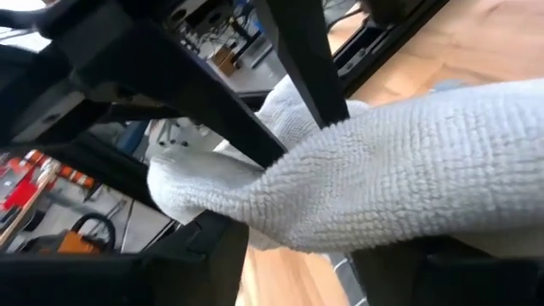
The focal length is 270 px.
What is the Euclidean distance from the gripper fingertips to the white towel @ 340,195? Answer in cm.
Approximately 3.8 centimeters
